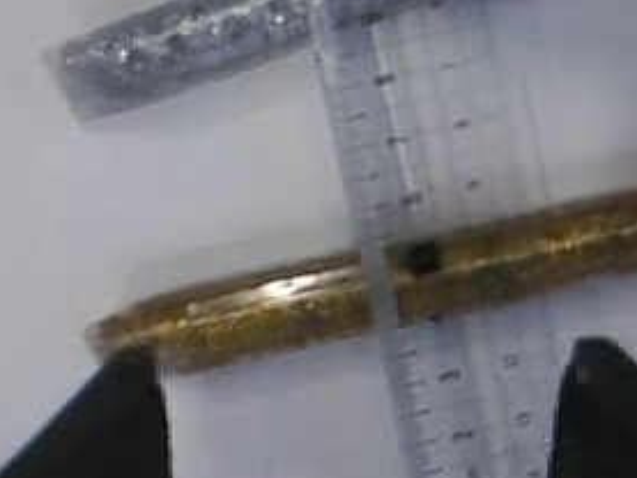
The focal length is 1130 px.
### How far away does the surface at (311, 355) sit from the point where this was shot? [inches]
8.0

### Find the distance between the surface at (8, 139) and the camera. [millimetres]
195

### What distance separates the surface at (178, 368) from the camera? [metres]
0.193

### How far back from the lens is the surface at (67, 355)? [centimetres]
20.1

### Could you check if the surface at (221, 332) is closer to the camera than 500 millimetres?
yes

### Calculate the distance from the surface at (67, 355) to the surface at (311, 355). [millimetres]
42

